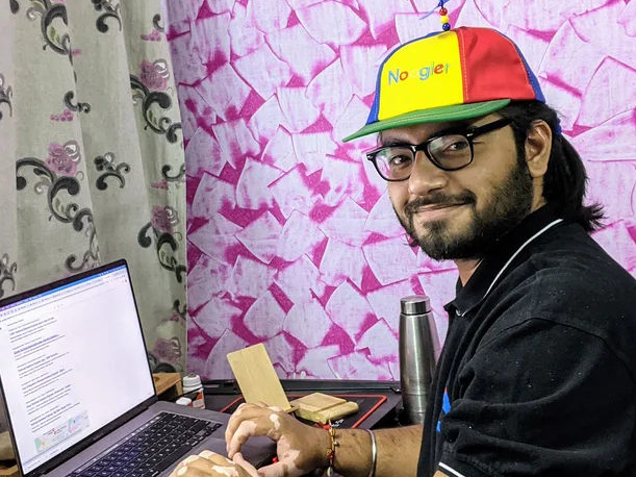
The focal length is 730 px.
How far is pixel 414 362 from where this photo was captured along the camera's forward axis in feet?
5.03

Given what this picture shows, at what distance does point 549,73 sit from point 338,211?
0.60m

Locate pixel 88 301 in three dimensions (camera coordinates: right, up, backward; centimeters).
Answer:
(-44, -12, -139)

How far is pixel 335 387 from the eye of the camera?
5.61ft

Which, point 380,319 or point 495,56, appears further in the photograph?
point 380,319

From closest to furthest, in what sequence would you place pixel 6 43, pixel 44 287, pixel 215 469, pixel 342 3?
pixel 215 469, pixel 44 287, pixel 6 43, pixel 342 3

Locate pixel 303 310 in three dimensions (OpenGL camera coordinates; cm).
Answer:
(-4, -20, -197)

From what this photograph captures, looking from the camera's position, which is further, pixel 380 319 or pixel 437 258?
pixel 380 319

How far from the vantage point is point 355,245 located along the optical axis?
1.88 m

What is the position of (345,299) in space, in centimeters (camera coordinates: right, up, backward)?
(7, -16, -192)

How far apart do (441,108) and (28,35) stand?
98 centimetres

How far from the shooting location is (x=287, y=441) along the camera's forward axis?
1.23 metres

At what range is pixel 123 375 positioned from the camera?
4.72 feet

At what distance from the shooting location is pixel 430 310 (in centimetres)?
161

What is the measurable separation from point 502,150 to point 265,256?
95 cm

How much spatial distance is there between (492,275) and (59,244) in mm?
1006

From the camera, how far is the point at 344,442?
130 centimetres

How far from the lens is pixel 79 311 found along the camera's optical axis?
1364 millimetres

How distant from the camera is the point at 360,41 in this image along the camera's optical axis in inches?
70.2

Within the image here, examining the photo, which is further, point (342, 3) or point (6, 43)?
point (342, 3)

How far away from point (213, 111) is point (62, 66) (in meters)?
0.44

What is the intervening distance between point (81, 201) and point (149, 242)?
0.26 metres

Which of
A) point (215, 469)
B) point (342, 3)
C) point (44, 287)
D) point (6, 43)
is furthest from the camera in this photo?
point (342, 3)
